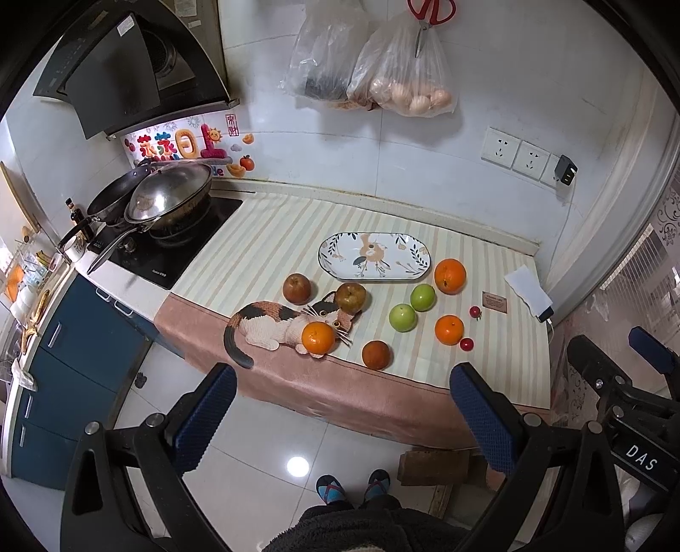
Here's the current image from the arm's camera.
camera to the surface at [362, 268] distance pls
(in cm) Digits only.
63.2
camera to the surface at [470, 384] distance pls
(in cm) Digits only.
9.2
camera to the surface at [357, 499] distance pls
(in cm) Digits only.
89.0
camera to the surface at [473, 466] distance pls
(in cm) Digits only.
92.4
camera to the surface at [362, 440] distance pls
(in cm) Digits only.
106.6
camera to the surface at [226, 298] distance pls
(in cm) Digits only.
58.9
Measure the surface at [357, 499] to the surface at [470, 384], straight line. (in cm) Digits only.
121.2
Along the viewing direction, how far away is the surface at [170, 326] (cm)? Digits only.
53.7
